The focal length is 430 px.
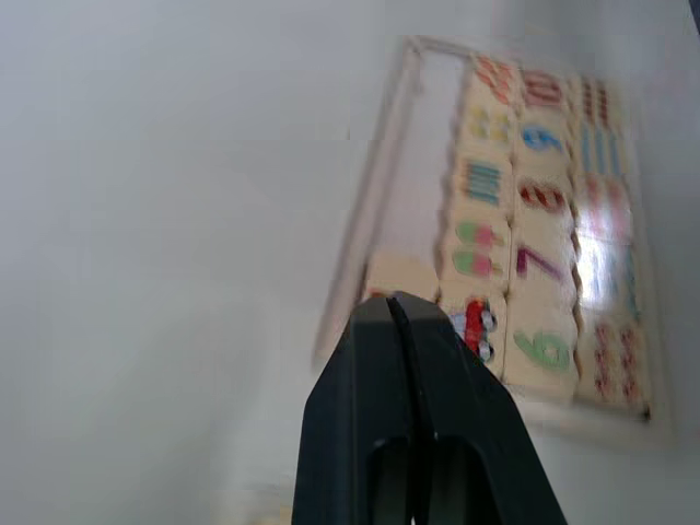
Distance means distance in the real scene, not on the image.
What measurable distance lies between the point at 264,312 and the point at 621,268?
0.149m

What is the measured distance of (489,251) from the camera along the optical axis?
17.6 centimetres

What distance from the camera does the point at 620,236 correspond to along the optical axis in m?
0.189

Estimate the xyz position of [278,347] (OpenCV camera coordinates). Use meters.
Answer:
(-0.025, 0.030, 0.152)

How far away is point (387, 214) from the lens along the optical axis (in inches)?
7.16

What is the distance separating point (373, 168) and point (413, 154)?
0.021 meters

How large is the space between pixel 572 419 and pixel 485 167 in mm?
111

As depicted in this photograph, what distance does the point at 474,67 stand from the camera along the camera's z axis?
0.766 ft

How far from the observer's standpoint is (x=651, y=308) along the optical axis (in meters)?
0.175

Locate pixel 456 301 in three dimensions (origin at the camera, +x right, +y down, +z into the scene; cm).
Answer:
(4.0, 1.5, 16.3)

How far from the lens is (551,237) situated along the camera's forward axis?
0.600ft

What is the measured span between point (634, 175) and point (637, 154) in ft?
0.053

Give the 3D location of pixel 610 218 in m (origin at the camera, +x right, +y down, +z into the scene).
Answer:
(0.118, -0.019, 0.193)

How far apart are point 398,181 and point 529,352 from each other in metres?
0.089

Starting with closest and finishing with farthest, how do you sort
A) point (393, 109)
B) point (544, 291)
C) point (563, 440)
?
point (563, 440) < point (544, 291) < point (393, 109)

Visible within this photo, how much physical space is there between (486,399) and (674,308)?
6.44 inches

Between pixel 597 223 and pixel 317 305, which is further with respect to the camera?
pixel 597 223

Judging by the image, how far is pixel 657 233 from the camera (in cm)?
19.7

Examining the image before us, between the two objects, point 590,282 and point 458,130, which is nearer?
point 590,282

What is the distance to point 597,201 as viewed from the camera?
19.7 cm

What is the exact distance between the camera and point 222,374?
14.5cm

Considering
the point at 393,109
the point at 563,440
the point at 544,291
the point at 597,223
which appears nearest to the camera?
the point at 563,440

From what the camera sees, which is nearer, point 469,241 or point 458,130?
point 469,241
